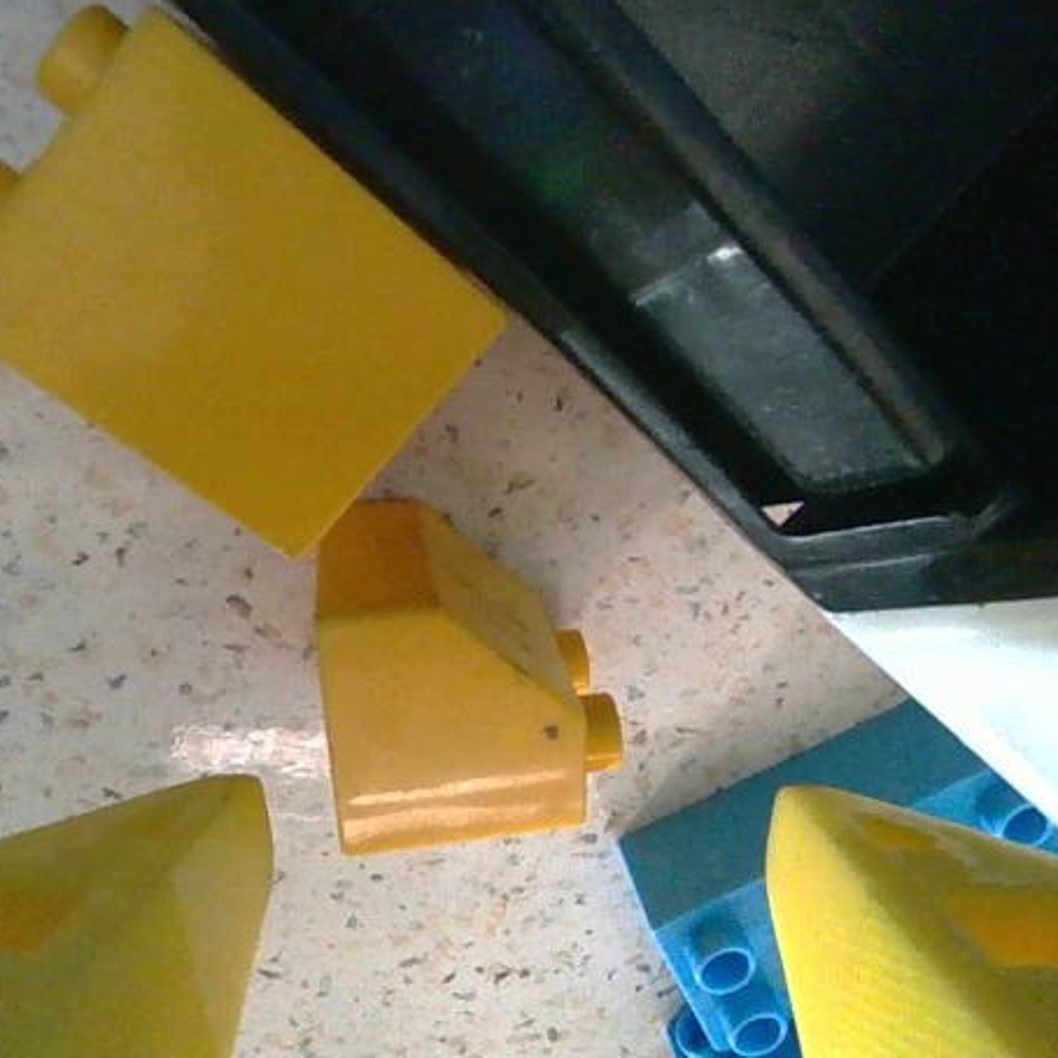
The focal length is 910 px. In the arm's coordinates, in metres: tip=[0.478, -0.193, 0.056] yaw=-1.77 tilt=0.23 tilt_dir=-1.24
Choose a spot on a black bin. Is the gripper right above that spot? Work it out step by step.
Black bin: pixel (763, 383)
Where the gripper would land: (501, 774)
Error right in the image ≈ 0.023 m
Error up in the image ≈ 0.046 m
Image right, in the arm's axes = (cos(yaw), sin(yaw)) = (cos(-1.77), sin(-1.77)) = (-0.198, -0.980)
Image up, in the arm's axes = (-sin(yaw), cos(yaw)) = (0.980, -0.198)
Move = error right × image right + error up × image up = 0.023 × (-0.198, -0.980) + 0.046 × (0.980, -0.198) = (0.041, -0.032) m
Target = tip + move = (0.478, -0.193) + (0.041, -0.032) = (0.519, -0.225) m
Length of the move = √(0.041² + (-0.032)²) = 0.052 m
Lined up (within 0.02 m)? 0.052 ≥ 0.02, so no
